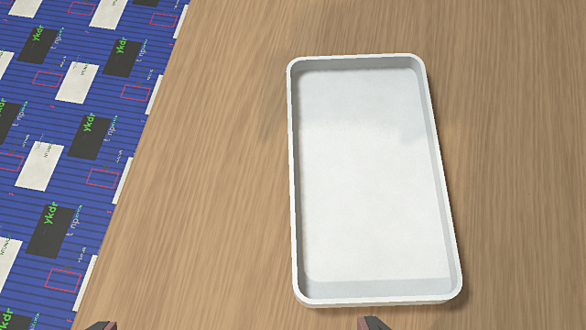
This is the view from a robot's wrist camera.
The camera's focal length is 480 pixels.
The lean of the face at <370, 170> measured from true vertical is 90 deg.
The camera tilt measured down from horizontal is 65 deg.
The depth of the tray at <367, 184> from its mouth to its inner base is 0.5 in.
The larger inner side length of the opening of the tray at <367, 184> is 6.9 in.
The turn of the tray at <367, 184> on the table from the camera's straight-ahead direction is 1 deg.
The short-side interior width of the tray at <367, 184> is 3.8 in.
